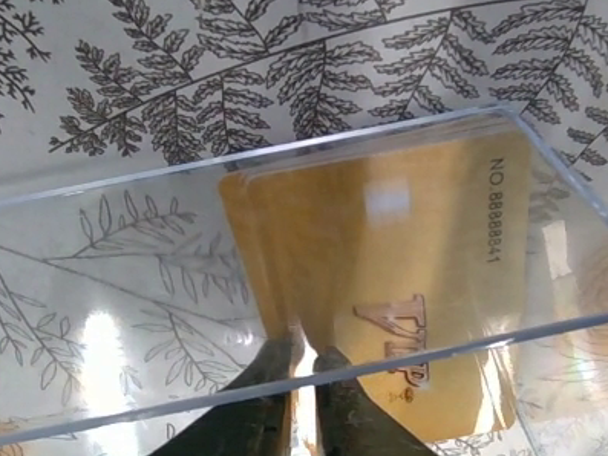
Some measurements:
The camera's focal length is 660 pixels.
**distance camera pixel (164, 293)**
0.146 m

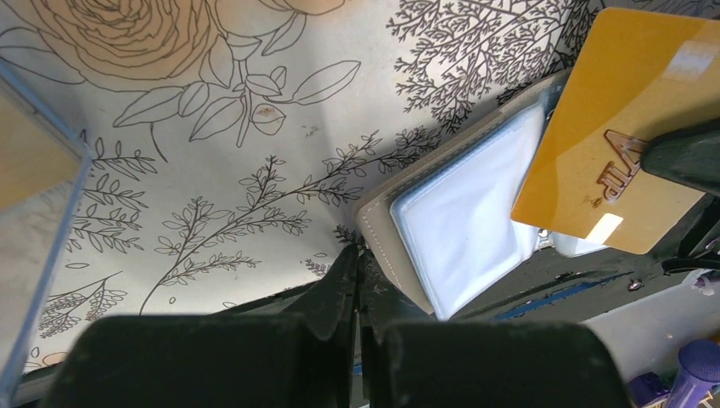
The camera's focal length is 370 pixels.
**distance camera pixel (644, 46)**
0.101 m

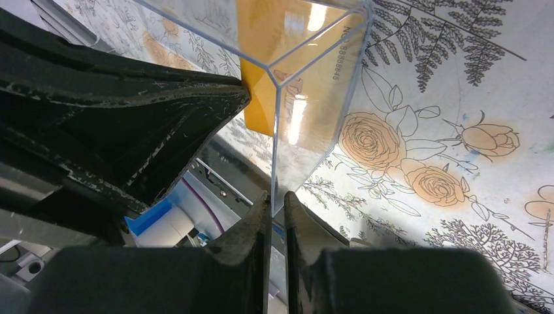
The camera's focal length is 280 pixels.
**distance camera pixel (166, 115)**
0.125 m

